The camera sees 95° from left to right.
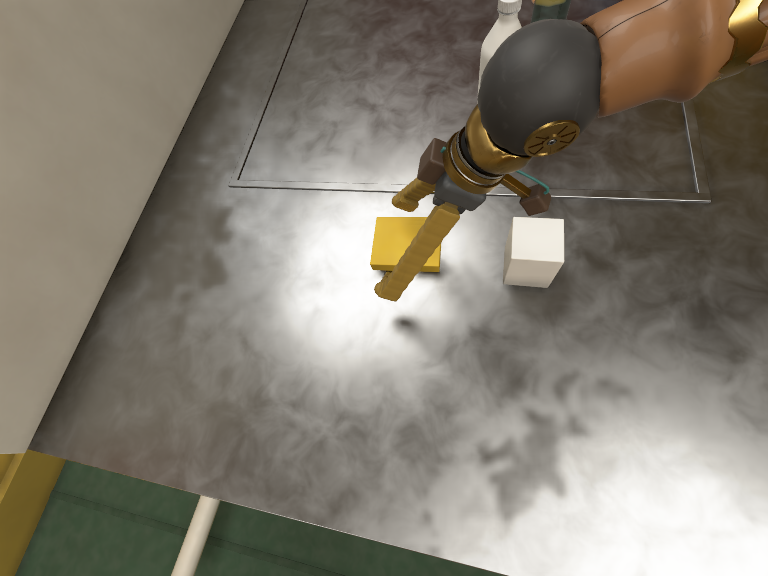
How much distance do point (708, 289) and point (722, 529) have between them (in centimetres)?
31.5

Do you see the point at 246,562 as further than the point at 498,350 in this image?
Yes

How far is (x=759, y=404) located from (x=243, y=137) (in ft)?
3.390

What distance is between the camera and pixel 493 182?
357mm

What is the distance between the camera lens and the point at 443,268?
61.8 cm

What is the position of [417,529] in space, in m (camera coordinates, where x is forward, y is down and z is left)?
(0.479, 0.326, -0.045)

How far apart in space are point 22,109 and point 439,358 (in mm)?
760

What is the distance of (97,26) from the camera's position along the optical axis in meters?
0.649

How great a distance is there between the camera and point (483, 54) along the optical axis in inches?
22.11

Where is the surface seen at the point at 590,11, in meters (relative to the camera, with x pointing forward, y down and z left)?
(0.791, -0.616, -0.460)

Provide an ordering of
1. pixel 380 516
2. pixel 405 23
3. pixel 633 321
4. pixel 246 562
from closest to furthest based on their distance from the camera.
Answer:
pixel 380 516
pixel 633 321
pixel 405 23
pixel 246 562

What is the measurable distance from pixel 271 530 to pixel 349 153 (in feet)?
4.296

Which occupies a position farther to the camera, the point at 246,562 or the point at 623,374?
the point at 246,562

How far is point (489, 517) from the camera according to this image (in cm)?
47.0

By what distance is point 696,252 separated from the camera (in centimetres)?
55.2

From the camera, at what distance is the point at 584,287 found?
56.2 cm

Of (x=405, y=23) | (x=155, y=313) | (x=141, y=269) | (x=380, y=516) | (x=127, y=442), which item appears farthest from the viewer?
(x=405, y=23)

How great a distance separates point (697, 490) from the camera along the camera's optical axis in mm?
443

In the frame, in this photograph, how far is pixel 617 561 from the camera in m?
0.430

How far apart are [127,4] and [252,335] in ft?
2.294

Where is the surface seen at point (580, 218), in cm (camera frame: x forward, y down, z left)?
(60.8, -11.9, -33.6)

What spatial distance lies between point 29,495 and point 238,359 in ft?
5.045

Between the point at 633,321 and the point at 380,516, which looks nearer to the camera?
the point at 380,516
